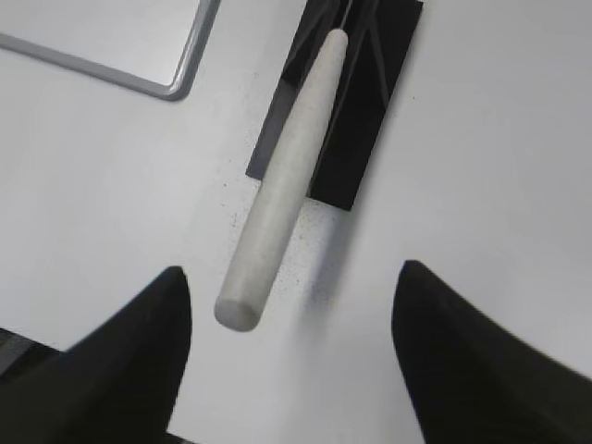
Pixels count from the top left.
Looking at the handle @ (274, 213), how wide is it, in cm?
1.8 cm

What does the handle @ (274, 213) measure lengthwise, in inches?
5.0 in

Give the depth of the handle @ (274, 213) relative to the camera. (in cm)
17.0 cm

